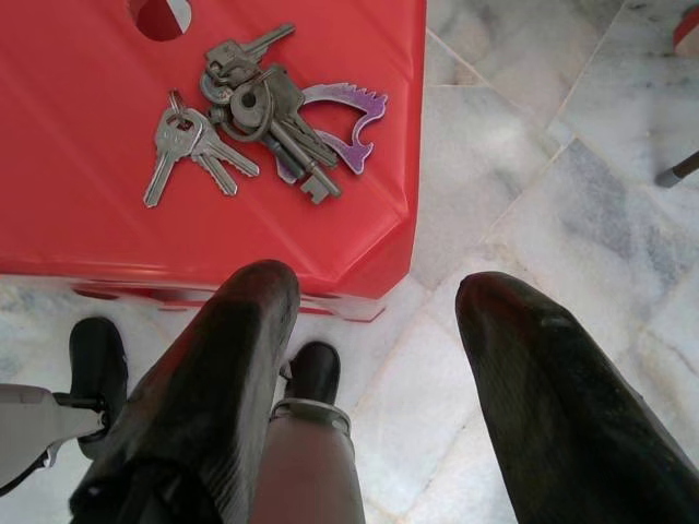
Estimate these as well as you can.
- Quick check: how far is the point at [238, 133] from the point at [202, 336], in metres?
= 0.150
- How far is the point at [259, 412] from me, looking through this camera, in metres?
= 0.068
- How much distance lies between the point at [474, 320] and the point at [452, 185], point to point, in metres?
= 0.593
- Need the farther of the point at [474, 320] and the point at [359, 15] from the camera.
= point at [359, 15]
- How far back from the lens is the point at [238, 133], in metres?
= 0.196
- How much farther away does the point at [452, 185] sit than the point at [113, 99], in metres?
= 0.448
